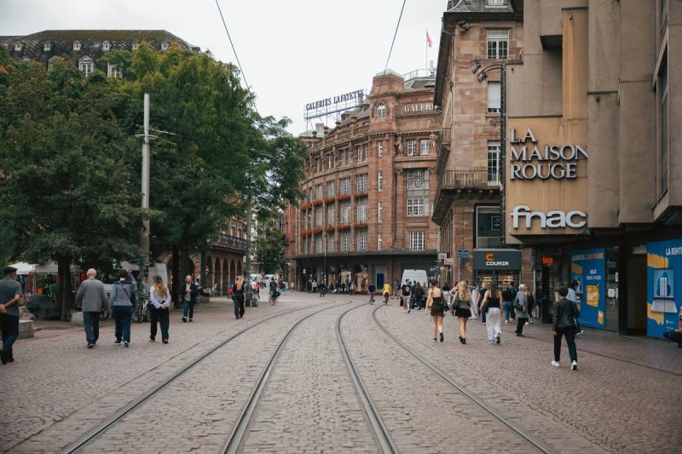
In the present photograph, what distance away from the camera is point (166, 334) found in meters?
17.7

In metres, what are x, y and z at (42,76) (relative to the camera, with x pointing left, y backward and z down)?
(10.88, -27.09, -5.49)

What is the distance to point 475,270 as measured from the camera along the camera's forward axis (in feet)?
143

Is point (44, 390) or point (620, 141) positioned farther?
point (620, 141)

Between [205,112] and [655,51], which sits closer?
[655,51]

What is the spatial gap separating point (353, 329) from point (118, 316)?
9129 millimetres

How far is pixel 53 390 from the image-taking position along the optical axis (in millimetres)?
10203

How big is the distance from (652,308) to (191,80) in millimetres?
23657

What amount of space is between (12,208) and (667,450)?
22.4 meters

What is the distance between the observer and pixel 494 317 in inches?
732

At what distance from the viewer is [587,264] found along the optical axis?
87.3ft

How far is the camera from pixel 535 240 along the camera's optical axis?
2767 cm

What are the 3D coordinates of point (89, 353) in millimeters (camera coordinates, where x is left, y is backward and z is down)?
(5115, -15164, 2588)

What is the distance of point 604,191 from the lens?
22.4m

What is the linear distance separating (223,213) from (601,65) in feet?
74.8

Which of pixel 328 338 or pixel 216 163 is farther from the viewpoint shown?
pixel 216 163

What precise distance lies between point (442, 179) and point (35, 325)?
3516 cm

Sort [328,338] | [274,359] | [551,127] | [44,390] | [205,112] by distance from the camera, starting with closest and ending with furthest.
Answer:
[44,390]
[274,359]
[328,338]
[551,127]
[205,112]

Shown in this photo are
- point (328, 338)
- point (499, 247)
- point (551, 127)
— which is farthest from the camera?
point (499, 247)

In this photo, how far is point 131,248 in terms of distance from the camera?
25.7m

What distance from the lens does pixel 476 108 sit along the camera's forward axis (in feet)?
152

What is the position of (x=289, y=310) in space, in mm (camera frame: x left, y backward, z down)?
(2668, -38500, 4322)

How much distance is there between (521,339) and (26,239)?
1605 centimetres
